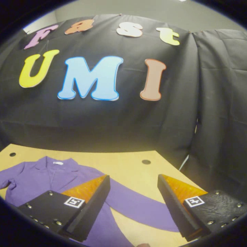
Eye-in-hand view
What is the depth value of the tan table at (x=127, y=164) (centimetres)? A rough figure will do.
53cm

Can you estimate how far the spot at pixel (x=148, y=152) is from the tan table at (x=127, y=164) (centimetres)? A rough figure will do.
20cm

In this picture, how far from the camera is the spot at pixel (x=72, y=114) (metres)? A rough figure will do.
0.58m

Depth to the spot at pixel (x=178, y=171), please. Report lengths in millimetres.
453mm

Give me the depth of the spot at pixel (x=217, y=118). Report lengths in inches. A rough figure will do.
20in

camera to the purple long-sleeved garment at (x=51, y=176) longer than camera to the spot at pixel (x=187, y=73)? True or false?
false

